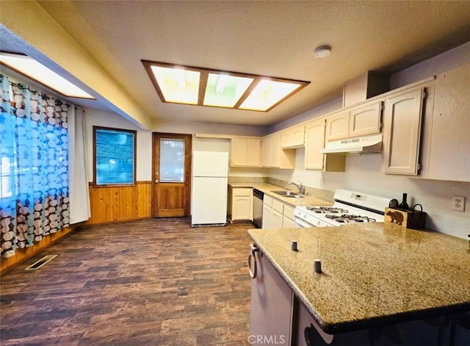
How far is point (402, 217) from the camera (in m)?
1.675
